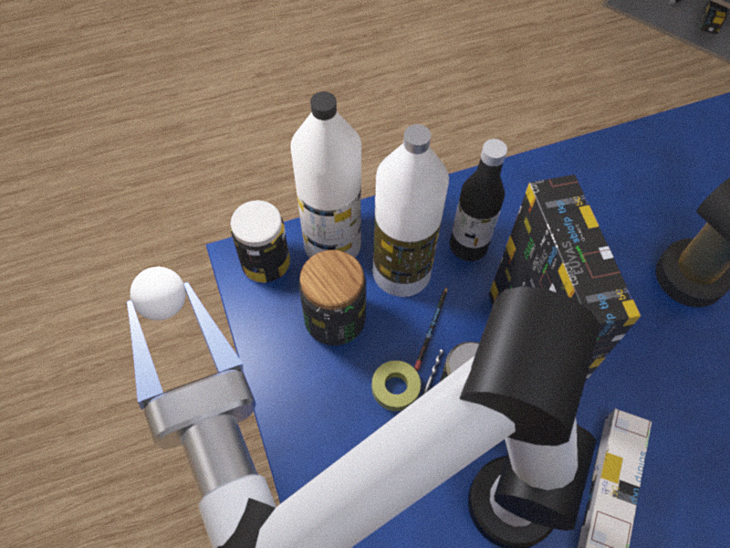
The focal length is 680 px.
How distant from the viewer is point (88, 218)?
2017 millimetres

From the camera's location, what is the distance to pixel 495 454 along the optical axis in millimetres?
900

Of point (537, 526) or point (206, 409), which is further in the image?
point (537, 526)

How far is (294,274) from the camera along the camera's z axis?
3.374ft

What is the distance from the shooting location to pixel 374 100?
2250 millimetres

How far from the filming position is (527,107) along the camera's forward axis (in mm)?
2243

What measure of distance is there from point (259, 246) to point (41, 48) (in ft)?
6.148

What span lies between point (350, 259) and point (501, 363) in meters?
0.434

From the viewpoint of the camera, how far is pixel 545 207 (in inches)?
29.68

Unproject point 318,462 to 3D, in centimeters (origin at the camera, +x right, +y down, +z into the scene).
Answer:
(-6.0, 24.7, 89.3)

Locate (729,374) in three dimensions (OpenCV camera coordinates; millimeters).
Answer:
(511, 141, 957)

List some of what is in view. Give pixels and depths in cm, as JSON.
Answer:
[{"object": "jar", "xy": [260, 241], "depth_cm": 92.1}, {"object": "pen", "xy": [431, 330], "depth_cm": 97.8}, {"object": "bottle", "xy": [408, 214], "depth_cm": 82.1}]

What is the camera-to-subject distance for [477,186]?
902 mm

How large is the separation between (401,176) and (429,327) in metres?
0.275

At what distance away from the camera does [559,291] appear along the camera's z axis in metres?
0.745

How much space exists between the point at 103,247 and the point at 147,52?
30.88 inches

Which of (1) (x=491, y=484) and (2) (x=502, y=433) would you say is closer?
(2) (x=502, y=433)

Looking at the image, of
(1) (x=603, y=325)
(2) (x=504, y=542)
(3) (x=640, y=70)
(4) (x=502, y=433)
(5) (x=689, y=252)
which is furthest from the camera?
(3) (x=640, y=70)
